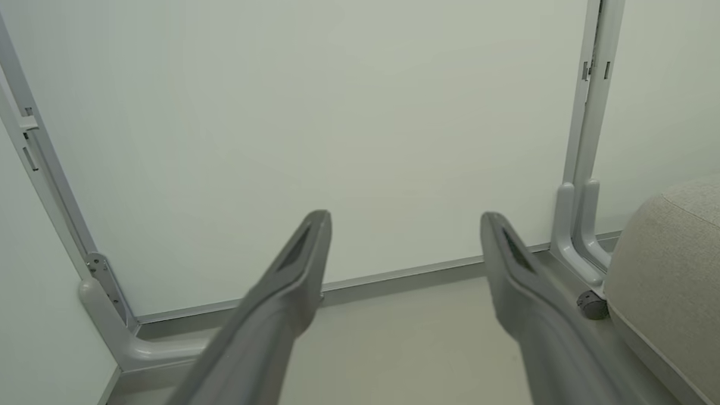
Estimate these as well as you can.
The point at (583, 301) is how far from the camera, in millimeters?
About 699 millimeters
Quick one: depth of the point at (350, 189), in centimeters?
About 71.0 centimeters
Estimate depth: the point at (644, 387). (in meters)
About 0.550 meters
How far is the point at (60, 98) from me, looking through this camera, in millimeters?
About 573 millimeters
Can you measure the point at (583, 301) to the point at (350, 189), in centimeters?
About 51.3 centimeters
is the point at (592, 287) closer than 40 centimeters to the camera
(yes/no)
No
